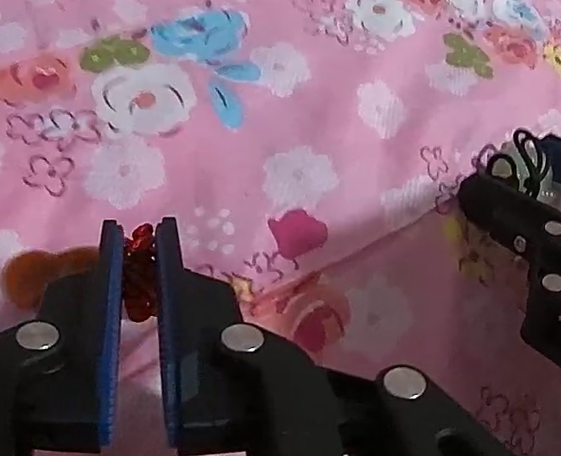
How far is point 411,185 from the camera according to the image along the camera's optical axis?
0.187 m

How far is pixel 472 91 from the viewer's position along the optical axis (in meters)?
0.220

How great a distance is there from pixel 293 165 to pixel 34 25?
0.114 metres

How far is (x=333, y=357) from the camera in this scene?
0.151 metres

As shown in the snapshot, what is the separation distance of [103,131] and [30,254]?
1.94 inches

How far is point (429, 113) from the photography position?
20.7 cm

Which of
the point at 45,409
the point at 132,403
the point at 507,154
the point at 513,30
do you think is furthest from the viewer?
the point at 513,30

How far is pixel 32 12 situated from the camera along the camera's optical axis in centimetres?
18.0

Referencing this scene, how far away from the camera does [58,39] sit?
0.581ft

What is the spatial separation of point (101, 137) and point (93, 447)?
0.120 meters

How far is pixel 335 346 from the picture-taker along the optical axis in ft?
0.500

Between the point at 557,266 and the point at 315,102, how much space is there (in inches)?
4.20

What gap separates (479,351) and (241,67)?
0.135 m

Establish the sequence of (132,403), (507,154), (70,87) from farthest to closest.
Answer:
(507,154) > (70,87) > (132,403)

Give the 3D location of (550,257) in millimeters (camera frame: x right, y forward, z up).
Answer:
(83, 146, -13)

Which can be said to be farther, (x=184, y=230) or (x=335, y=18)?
(x=335, y=18)

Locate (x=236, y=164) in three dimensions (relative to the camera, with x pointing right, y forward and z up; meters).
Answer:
(-0.015, 0.172, 0.021)

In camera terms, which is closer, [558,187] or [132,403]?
[132,403]

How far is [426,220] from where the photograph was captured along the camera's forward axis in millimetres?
182

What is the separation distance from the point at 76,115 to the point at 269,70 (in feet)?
0.249

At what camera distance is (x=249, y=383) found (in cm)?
7.5

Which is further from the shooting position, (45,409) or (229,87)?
(229,87)

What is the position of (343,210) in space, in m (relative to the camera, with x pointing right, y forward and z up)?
(0.021, 0.174, 0.005)
